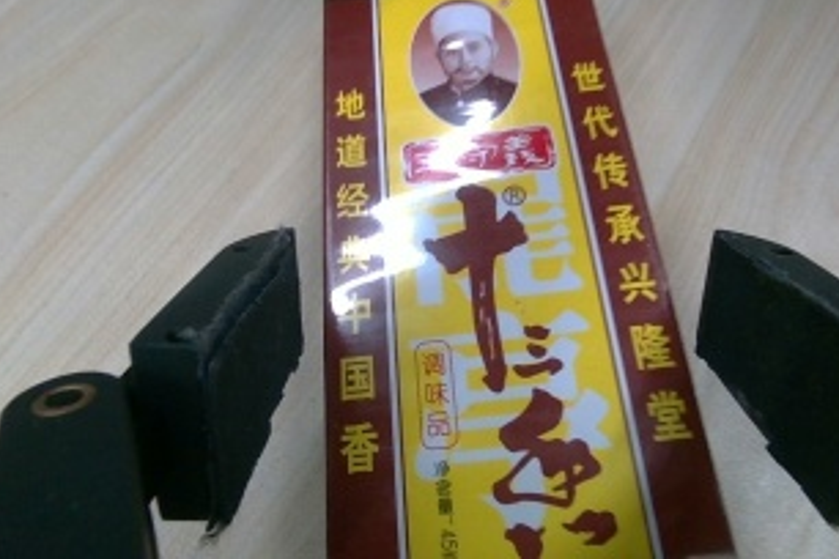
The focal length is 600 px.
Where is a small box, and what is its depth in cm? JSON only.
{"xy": [516, 439], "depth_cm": 9.0}
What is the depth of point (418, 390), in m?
0.09
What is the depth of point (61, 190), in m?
0.14
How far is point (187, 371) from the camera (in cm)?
6.4
